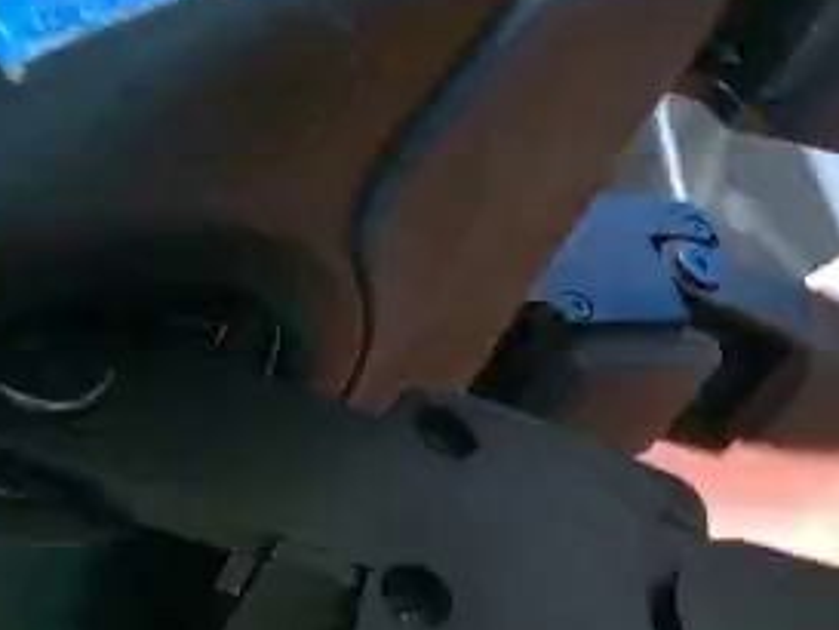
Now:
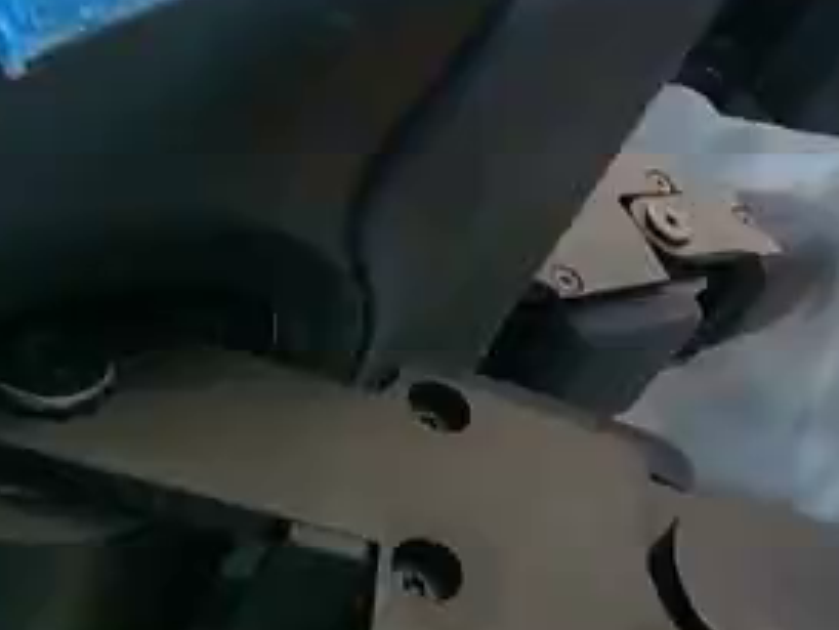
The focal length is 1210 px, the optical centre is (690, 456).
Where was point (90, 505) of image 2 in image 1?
on the gripper
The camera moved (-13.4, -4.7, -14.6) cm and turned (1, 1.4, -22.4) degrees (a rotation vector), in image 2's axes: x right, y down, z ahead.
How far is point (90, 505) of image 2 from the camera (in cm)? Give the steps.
Same point in image 1: it moves with the camera, so can't triangulate
Estimated depth ≈ 6.1 cm
